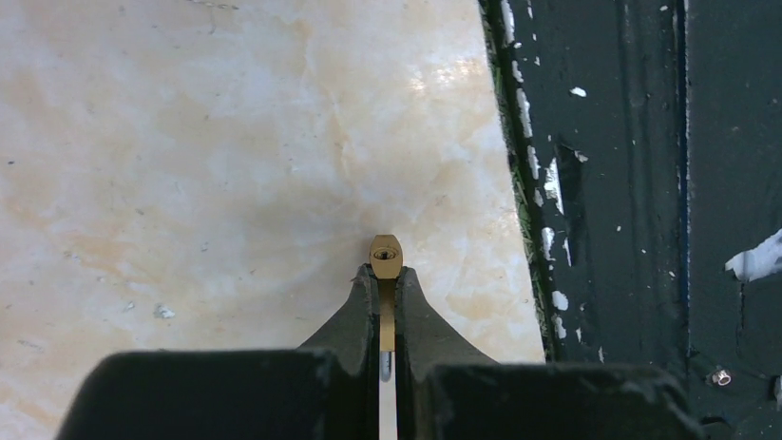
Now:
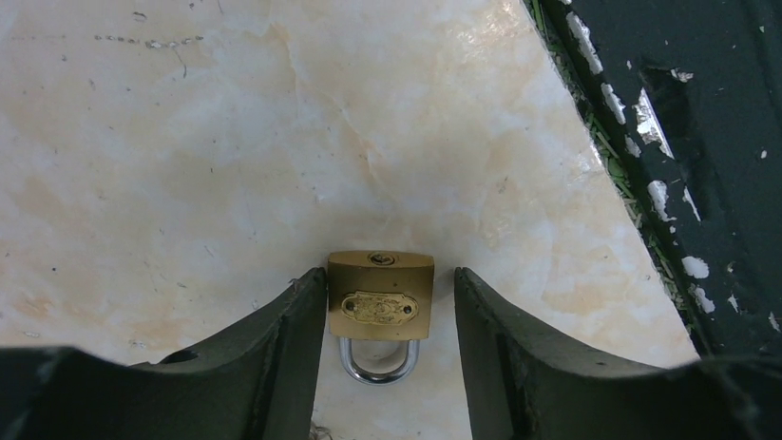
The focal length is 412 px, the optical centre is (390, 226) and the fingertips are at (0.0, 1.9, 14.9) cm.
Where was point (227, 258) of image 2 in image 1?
[194, 198]
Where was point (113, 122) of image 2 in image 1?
[129, 48]
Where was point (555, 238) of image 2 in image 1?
[468, 252]
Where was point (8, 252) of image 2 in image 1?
out of view
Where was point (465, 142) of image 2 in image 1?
[421, 158]
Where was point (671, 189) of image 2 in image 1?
[556, 236]
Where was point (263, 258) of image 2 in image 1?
[227, 207]
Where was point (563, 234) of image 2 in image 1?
[475, 251]
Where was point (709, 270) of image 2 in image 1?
[568, 305]
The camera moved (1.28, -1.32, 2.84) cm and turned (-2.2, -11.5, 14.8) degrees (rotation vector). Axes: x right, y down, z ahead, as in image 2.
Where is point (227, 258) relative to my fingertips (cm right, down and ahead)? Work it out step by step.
Match in image 1: (194, 198)
Lens distortion: small
With the camera's turn undone = (194, 198) rotated by (2.2, 11.5, -14.8) degrees = (284, 222)
Shift in x = 284 - 227 = 57 px
Pixels from centre = 284 - 390 = -106 px
Depth = (focal length · move right - pixels from centre · move ahead) / shift = (412 · 1.28 - (-106) · 2.84) / 57 = (527.36 - (-301.04)) / 57 = 828.4 / 57 = 14.5 cm
Right of the camera = (x - centre x) · depth / focal length = (227 - 390) · 14.5 / 412 = -5.7 cm
Down from the camera = (y - centre y) · depth / focal length = (258 - 226) · 14.5 / 412 = 1.1 cm
From the fingertips = (right, down, depth) - fingertips = (-5.7, 1.1, 14.5) - (0.0, 1.9, 14.9) = (-5.7, -0.8, -0.4) cm
Between the fingers? no
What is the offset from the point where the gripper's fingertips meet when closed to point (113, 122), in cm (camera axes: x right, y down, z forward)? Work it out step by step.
Match in image 1: (129, 48)
Lens distortion: small
With the camera's turn undone = (129, 48) rotated by (2.2, 11.5, -14.8) degrees = (196, 105)
Shift in x = 196 - 113 = 83 px
Pixels from centre = 196 - 390 = -194 px
Depth = (focal length · move right - pixels from centre · move ahead) / shift = (412 · 1.28 - (-194) · 2.84) / 83 = (527.36 - (-550.96)) / 83 = 1078.32 / 83 = 13.0 cm
Right of the camera ≈ -8.9 cm
Down from the camera ≈ -3.3 cm
From the fingertips = (right, down, depth) - fingertips = (-8.9, -3.3, 13.0) - (0.0, 1.9, 14.9) = (-8.9, -5.2, -1.9) cm
Between the fingers? no
